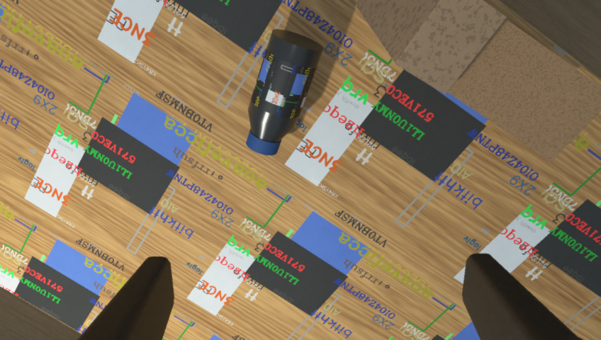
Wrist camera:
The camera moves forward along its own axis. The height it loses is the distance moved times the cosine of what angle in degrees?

25

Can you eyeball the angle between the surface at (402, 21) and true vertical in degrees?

15

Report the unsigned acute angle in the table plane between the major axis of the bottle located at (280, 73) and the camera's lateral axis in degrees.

71

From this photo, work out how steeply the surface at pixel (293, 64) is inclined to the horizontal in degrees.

13

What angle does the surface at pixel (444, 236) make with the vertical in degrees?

90

